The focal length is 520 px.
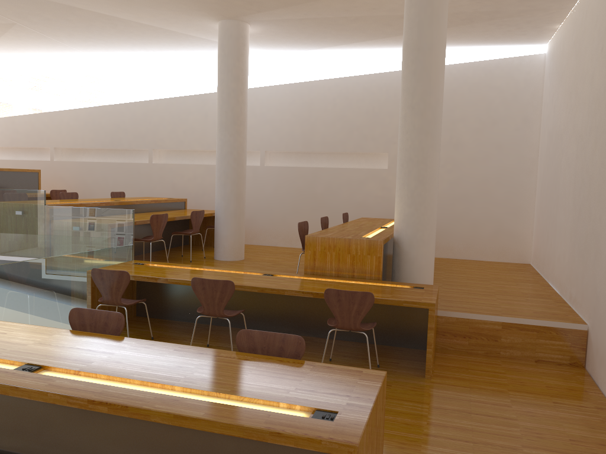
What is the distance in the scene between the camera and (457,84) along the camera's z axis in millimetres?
8067

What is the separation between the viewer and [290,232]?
8997 mm

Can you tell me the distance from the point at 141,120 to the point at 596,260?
790cm

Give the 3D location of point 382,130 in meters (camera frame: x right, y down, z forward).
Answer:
(1.27, -1.55, 8.44)

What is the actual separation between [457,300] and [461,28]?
3.71 metres

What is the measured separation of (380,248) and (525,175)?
161 inches

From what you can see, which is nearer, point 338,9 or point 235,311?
point 235,311

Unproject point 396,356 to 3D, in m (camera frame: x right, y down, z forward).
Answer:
(0.83, 1.14, 4.62)

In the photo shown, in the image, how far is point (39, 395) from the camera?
2179 mm

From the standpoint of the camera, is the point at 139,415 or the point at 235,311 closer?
the point at 139,415

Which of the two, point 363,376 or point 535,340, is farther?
point 535,340

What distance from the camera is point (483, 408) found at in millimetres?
3586

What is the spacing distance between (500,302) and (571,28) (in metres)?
3.23

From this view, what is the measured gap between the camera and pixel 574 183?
5.32m

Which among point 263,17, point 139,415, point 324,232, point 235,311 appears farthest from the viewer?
point 263,17

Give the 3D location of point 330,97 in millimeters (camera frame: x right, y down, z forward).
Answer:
(453, -2128, 8636)

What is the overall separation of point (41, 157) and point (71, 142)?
100 cm

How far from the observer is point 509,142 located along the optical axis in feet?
26.0

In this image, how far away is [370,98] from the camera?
8454 mm

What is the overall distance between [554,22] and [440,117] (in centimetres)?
256

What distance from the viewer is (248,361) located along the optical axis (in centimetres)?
260

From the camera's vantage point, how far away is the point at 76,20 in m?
7.71

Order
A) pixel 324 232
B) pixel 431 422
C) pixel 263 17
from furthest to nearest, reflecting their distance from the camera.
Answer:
pixel 263 17 → pixel 324 232 → pixel 431 422
